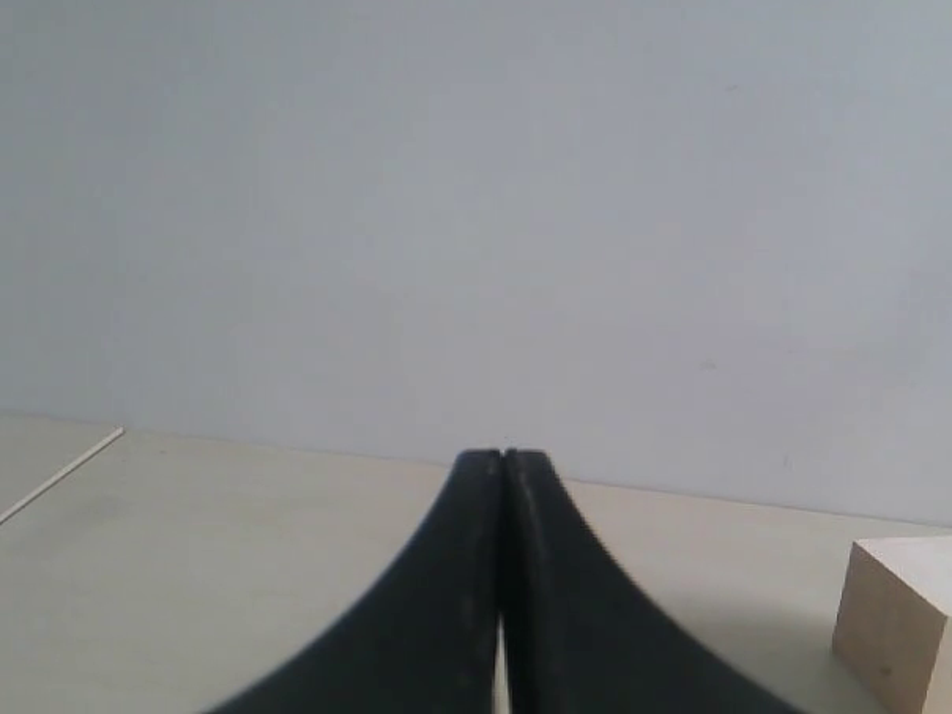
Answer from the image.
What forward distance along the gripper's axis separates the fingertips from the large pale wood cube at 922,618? 244 millimeters forward.
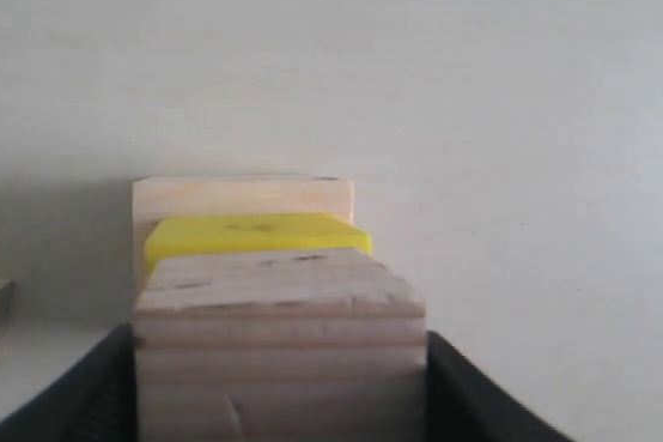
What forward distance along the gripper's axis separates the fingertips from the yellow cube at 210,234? 52 millimeters forward.
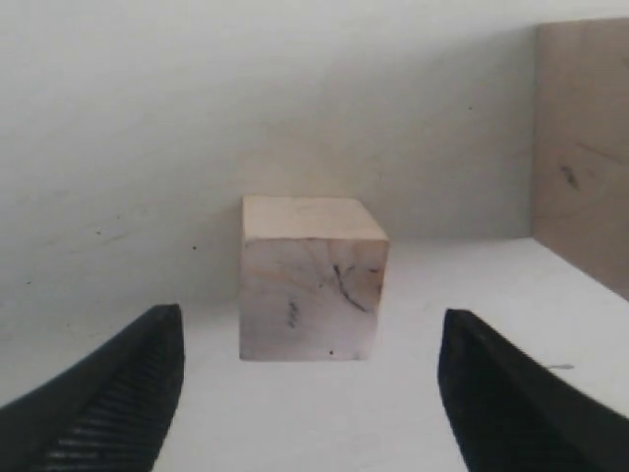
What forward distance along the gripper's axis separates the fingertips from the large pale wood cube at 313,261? 19 millimeters forward.
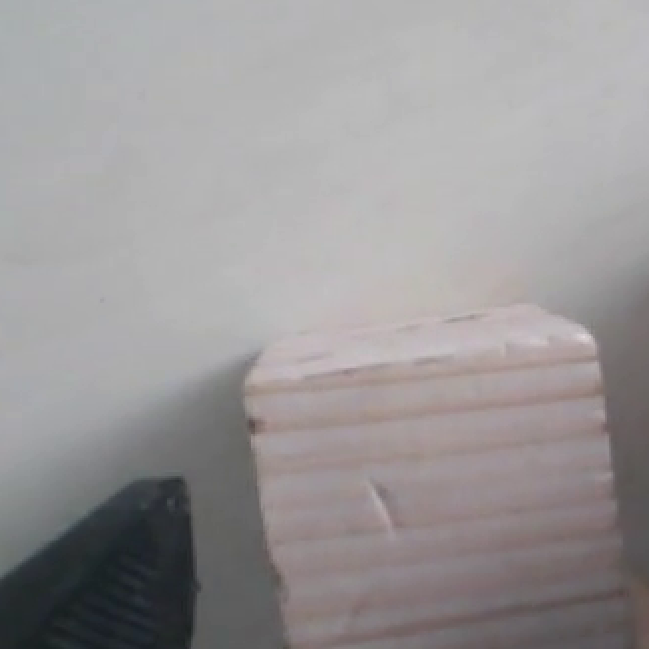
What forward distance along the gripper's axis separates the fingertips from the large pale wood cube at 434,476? 18 millimeters forward.
